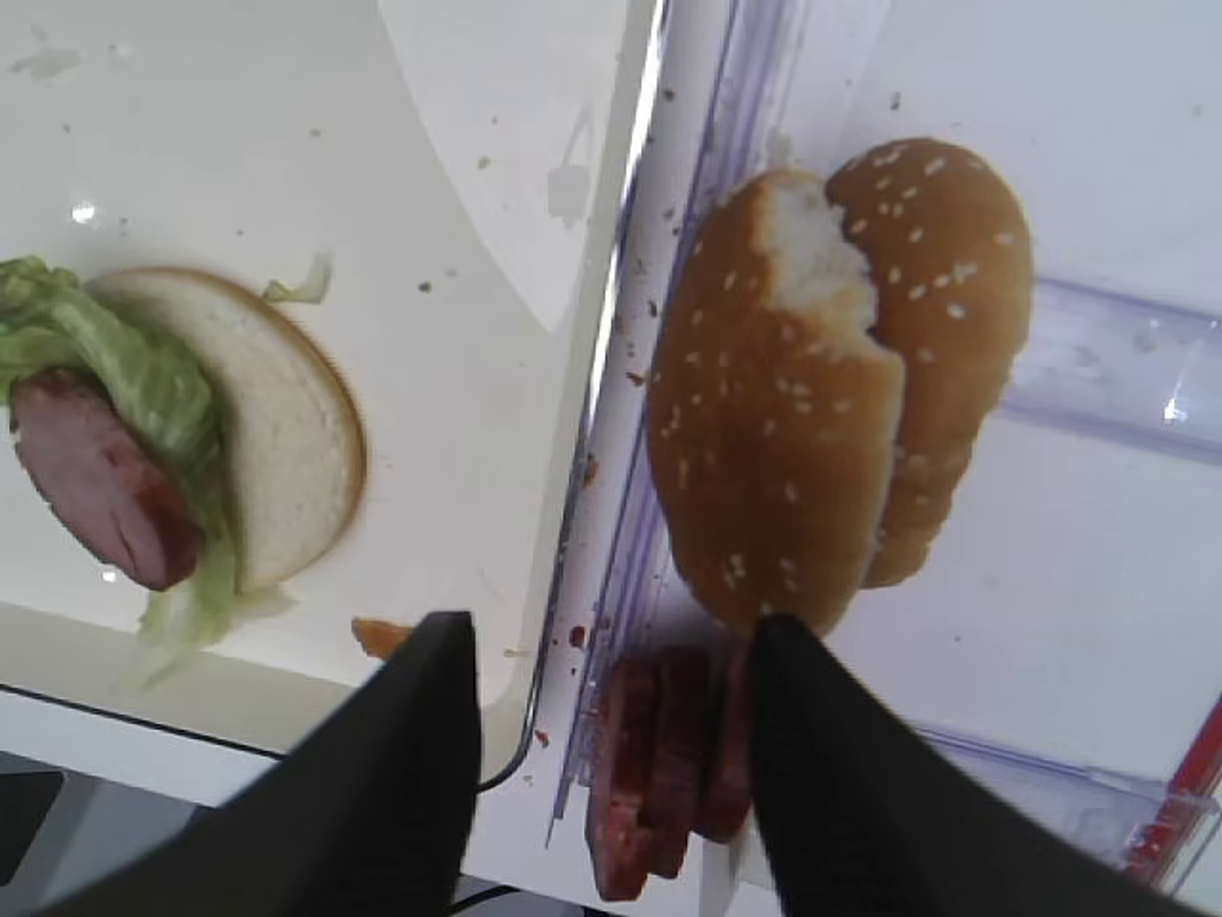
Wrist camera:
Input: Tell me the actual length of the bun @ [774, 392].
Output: 8.1 cm.
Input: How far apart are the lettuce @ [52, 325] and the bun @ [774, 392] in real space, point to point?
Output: My estimate is 16.6 cm.
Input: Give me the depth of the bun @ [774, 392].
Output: 13.8 cm, roughly.
